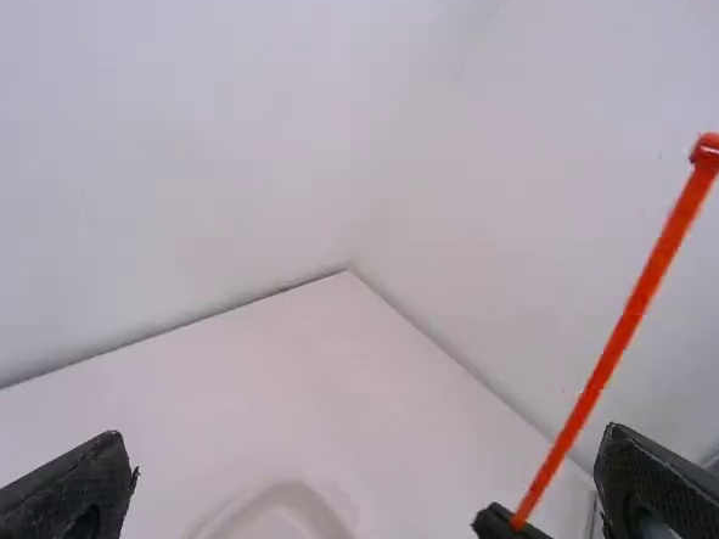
Prompt: What is the distance between the camera and the spot at (151,78)?
Response: around 434 mm

Prompt: How far from the camera would you say the spot at (66,80) is?
Response: around 378 mm

Prompt: Does the spot at (431,346) appear deeper in the image than the spot at (354,60)? (Y/N)
Response: Y

Prompt: Quick check: how far is the spot at (587,331) from the spot at (66,80)?
Response: around 886 mm

Prompt: Tell me if the spot at (642,348) is nearer to the camera than 300 mm. (Y/N)
Response: N

Prompt: Can you see whether the spot at (587,331) or the spot at (198,69) is farther from the camera?
Response: the spot at (587,331)

